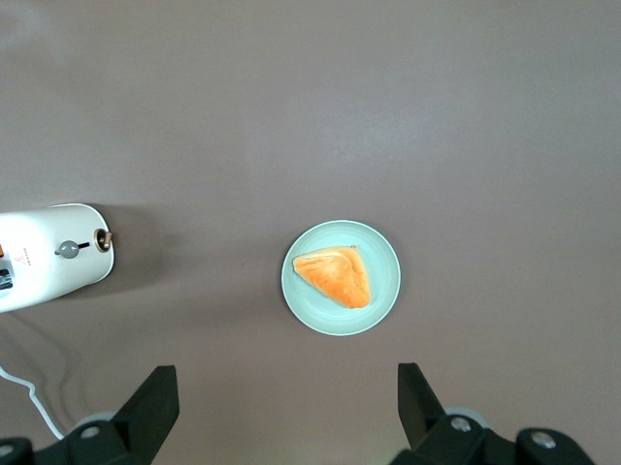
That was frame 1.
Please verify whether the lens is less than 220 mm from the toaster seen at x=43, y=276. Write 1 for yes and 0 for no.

0

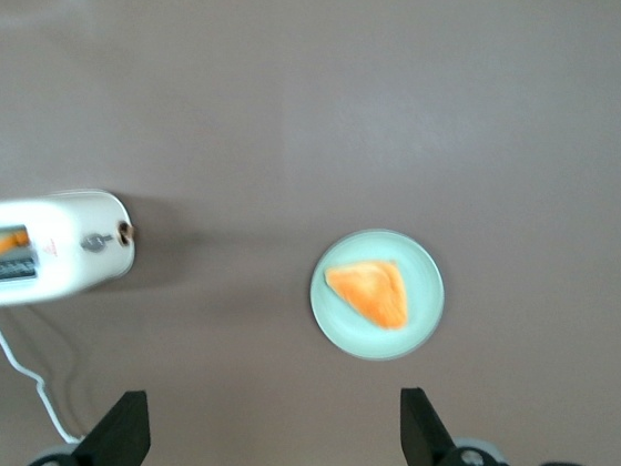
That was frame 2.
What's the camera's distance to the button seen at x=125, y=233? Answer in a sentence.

In this image, the depth of the button seen at x=125, y=233 is roughly 636 mm.

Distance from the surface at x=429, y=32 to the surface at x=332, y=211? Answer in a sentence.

The straight-line distance between the surface at x=332, y=211 and the surface at x=429, y=32 is 294 mm.

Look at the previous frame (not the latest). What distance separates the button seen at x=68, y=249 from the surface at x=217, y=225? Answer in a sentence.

As the crow flies, the button seen at x=68, y=249 to the surface at x=217, y=225 is 220 mm.

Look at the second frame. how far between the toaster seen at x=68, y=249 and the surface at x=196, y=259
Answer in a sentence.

A straight line from the toaster seen at x=68, y=249 to the surface at x=196, y=259 would be 199 mm long.

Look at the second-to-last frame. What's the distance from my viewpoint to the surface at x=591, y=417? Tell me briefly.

The surface at x=591, y=417 is at a depth of 696 mm.

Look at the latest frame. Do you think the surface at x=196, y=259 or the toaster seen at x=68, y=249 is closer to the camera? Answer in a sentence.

In the comparison between the surface at x=196, y=259 and the toaster seen at x=68, y=249, the closer to the camera is the toaster seen at x=68, y=249.

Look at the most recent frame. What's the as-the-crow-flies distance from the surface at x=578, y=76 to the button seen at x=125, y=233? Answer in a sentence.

The distance of the surface at x=578, y=76 from the button seen at x=125, y=233 is about 702 mm.

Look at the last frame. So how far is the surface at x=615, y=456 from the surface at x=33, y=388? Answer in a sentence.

The distance of the surface at x=615, y=456 from the surface at x=33, y=388 is about 982 mm.

